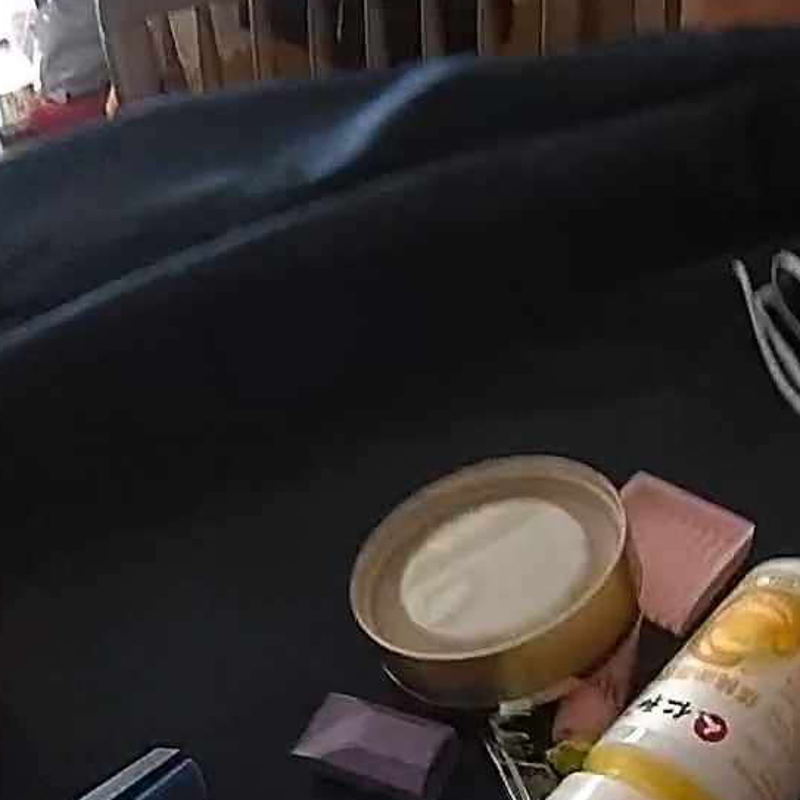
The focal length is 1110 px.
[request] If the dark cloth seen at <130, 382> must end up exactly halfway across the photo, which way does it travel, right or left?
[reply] Right
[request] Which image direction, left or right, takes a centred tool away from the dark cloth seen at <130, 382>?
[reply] Right
